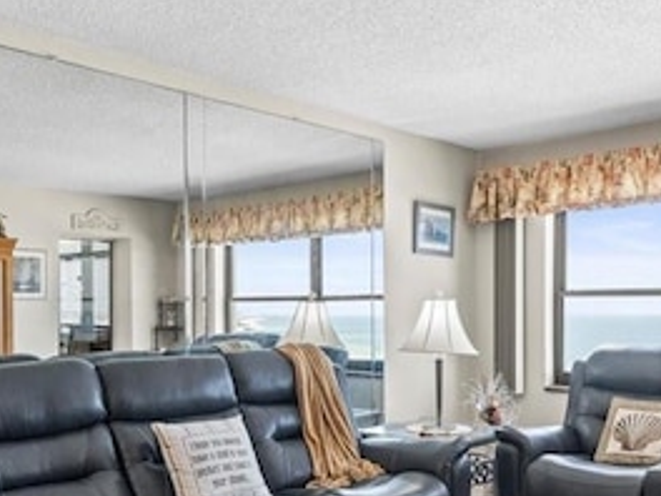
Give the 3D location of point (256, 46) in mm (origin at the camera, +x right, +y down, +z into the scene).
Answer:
(-297, -829, 3427)

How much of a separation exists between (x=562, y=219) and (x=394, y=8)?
253cm

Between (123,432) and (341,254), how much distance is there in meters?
1.90

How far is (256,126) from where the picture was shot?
4.07 metres

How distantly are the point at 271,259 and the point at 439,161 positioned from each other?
1550 millimetres

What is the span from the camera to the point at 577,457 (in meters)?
3.79

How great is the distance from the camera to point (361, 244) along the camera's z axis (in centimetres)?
457

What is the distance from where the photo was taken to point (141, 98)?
3.61 meters

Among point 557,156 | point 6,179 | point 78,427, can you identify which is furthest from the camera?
point 557,156

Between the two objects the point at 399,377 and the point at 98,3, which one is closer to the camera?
the point at 98,3

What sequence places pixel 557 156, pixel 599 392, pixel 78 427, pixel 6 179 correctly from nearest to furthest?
1. pixel 78 427
2. pixel 6 179
3. pixel 599 392
4. pixel 557 156

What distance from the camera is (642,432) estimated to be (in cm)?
366

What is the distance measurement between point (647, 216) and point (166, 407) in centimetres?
318

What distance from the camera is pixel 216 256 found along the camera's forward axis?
152 inches

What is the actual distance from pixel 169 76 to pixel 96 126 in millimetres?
402

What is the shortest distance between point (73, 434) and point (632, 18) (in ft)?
8.57

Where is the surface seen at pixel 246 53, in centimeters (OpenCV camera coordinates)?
(-35, -82, 352)

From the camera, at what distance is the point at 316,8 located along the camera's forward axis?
3.03 meters

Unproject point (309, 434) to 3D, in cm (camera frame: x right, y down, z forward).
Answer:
(-9, 84, 340)

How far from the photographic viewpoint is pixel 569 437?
391cm

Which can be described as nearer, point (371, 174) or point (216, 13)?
point (216, 13)

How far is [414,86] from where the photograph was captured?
3.94 meters

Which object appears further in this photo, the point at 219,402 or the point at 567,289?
the point at 567,289
